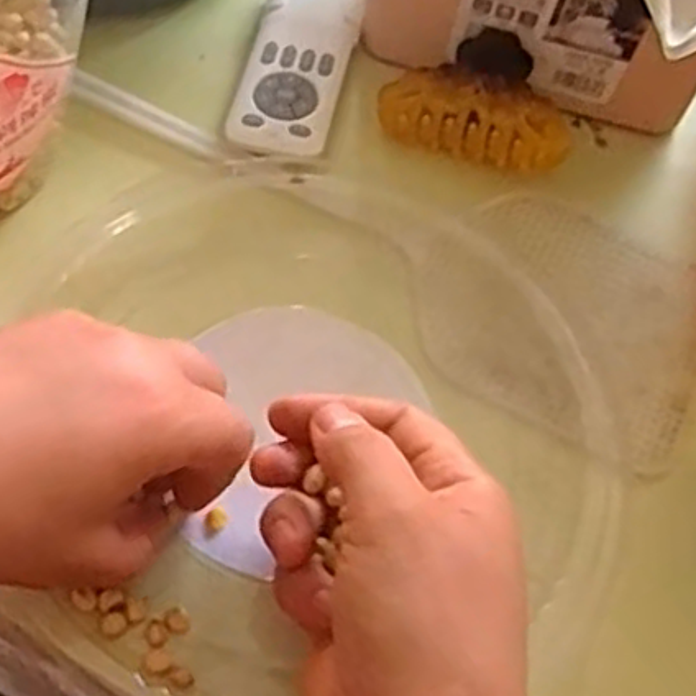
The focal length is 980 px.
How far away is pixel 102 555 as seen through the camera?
289 mm

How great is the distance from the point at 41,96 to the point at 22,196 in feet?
0.206

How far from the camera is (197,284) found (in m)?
0.407

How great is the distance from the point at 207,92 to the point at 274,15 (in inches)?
2.21

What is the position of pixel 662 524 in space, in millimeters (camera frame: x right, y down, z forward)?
(113, 63, 370)

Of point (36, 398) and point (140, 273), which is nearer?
point (36, 398)

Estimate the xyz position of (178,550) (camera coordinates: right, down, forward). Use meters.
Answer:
(-0.060, 0.071, 0.344)

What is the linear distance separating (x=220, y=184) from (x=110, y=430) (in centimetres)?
16.8

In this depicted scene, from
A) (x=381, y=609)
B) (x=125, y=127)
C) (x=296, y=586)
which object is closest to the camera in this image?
(x=381, y=609)

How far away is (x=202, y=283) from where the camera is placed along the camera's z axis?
1.337ft

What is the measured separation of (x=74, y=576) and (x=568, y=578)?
16.1 centimetres

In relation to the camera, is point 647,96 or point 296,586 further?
point 647,96

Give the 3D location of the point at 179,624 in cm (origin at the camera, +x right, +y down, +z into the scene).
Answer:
(-5.6, 9.2, 32.8)

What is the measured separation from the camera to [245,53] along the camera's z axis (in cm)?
47.7

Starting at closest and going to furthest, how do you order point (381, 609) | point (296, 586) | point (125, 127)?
point (381, 609)
point (296, 586)
point (125, 127)

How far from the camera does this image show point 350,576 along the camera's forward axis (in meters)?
0.261

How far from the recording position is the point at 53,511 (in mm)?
268

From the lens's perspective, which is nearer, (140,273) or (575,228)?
(140,273)

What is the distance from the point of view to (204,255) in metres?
0.409

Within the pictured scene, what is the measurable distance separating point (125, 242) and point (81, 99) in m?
0.089

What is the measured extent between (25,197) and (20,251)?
0.105 ft

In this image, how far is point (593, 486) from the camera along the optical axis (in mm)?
360

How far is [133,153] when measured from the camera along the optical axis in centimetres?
42.8
